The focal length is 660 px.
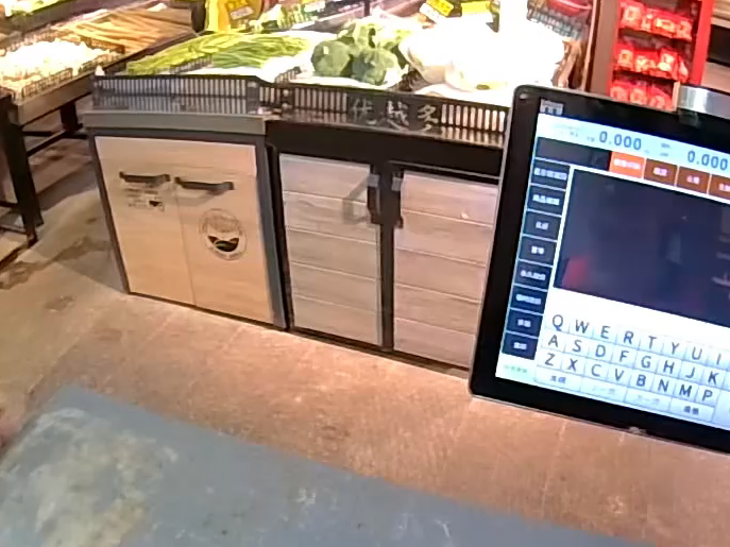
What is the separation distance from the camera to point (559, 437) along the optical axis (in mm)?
1816

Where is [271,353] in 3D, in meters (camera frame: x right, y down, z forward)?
(-0.308, 0.261, 2.132)

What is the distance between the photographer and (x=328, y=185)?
1.924m

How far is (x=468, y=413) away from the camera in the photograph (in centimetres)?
187.7

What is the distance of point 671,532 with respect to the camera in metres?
1.473

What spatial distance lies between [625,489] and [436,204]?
95.9 cm

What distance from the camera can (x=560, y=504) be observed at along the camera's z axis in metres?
1.603

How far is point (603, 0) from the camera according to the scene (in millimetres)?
3146

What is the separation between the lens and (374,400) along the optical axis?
6.426 feet

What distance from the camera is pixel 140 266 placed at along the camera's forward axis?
7.816ft

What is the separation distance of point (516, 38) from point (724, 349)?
5.903 ft

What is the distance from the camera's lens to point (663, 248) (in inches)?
39.64

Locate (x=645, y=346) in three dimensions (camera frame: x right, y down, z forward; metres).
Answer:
(0.233, 0.058, 0.507)

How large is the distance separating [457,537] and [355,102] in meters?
1.294

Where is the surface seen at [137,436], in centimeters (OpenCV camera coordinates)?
(-33.4, 23.1, 89.3)
